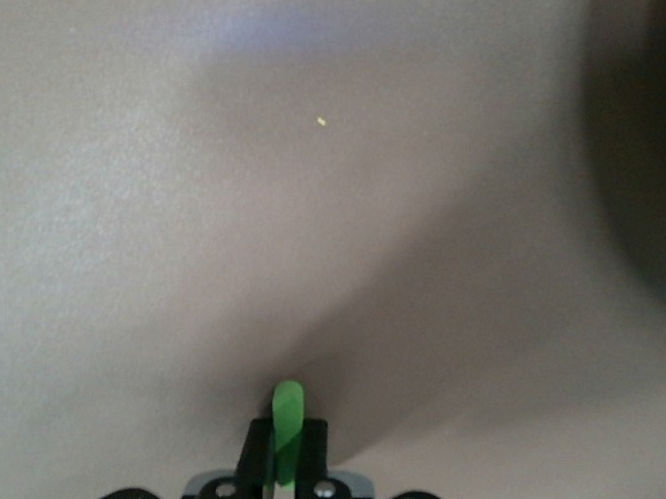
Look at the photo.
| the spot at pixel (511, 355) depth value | 15.5 cm |
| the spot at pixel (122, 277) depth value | 14.7 cm |
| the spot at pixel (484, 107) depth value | 13.7 cm |
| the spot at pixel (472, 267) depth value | 14.8 cm |
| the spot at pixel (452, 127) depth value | 13.8 cm |
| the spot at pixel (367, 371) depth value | 15.5 cm |
